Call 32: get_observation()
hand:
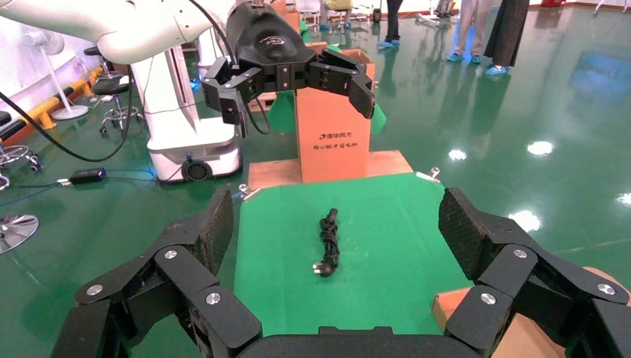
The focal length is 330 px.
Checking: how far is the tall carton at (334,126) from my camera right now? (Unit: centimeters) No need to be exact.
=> 101 centimetres
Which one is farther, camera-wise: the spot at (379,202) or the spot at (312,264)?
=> the spot at (379,202)
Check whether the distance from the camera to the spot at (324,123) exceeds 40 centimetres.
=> yes
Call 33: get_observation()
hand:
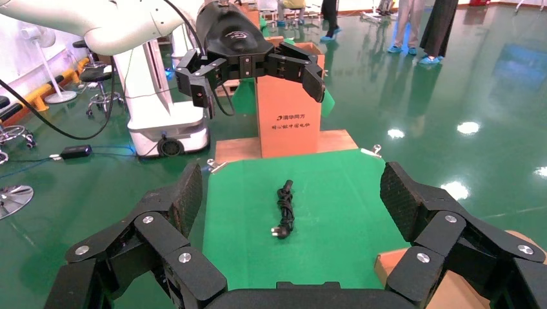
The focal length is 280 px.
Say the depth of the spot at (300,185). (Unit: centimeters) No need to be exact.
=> 89 centimetres
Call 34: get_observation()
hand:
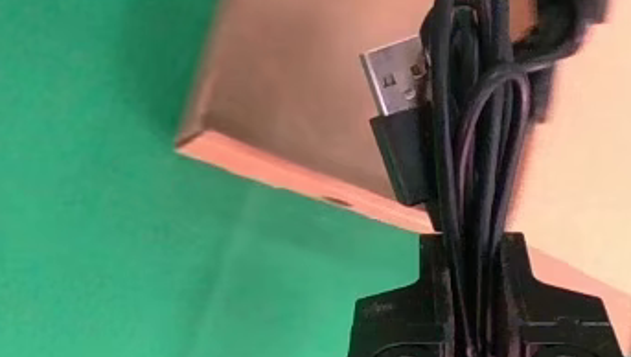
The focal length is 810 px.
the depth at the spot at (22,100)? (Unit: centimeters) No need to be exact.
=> 40 centimetres
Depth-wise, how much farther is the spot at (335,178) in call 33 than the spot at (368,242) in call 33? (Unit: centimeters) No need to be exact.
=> 22 centimetres
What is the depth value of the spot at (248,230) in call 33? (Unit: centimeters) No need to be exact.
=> 74 centimetres
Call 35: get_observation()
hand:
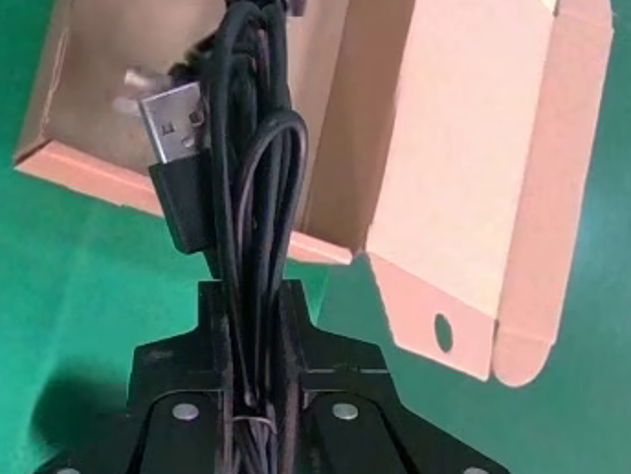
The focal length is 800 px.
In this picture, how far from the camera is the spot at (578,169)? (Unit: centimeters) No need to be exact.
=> 58 centimetres
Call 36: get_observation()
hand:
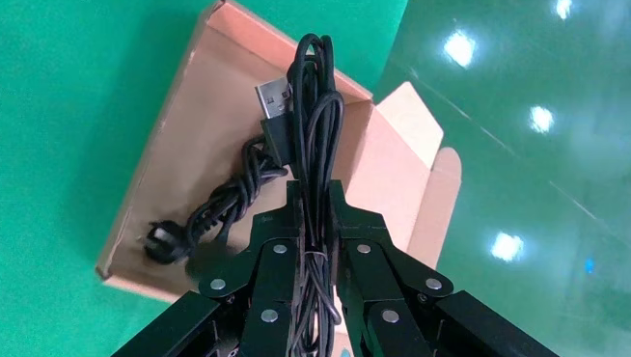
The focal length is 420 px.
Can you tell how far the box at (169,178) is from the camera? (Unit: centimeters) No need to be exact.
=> 35 centimetres
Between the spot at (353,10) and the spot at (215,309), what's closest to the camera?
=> the spot at (215,309)
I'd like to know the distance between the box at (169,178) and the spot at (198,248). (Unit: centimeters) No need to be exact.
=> 6 centimetres
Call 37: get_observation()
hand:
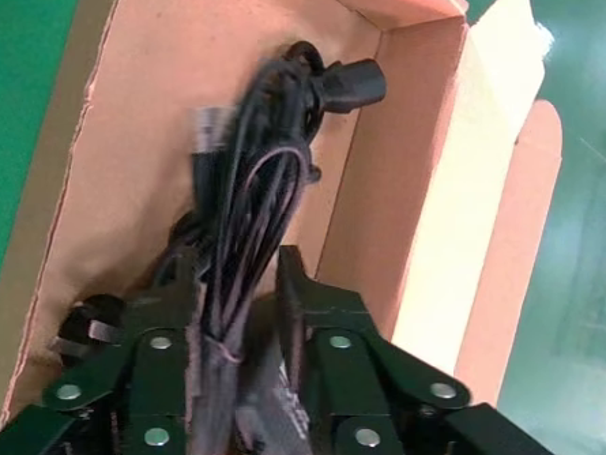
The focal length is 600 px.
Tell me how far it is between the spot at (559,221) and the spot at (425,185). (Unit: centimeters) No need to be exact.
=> 27 centimetres
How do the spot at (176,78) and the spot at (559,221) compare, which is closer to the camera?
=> the spot at (176,78)
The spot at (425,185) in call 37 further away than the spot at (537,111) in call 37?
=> no
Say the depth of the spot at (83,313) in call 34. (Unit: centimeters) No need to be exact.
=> 40 centimetres
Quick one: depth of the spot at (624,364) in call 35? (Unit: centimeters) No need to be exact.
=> 64 centimetres
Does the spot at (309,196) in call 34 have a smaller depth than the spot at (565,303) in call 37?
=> yes
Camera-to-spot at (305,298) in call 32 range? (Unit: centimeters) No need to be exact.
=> 66 centimetres
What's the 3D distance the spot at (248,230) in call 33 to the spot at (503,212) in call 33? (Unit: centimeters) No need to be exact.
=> 84 centimetres
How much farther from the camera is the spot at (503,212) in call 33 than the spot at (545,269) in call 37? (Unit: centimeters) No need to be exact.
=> 39 centimetres
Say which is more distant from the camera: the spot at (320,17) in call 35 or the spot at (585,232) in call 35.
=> the spot at (585,232) in call 35
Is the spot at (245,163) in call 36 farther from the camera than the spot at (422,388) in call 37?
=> yes
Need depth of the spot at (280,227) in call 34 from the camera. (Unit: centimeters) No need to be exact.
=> 44 centimetres
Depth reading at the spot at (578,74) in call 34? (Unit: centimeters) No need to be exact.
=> 48 centimetres
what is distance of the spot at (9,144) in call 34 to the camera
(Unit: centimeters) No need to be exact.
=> 40 centimetres
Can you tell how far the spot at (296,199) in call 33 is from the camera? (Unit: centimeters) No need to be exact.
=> 84 centimetres
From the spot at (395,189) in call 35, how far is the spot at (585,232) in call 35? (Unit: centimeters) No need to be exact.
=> 23 centimetres
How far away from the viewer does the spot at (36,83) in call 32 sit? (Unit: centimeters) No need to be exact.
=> 193 centimetres
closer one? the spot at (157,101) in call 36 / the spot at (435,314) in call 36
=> the spot at (435,314) in call 36
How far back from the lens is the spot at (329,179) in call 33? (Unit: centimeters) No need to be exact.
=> 91 centimetres
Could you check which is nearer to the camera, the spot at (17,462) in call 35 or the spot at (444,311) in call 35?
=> the spot at (17,462) in call 35
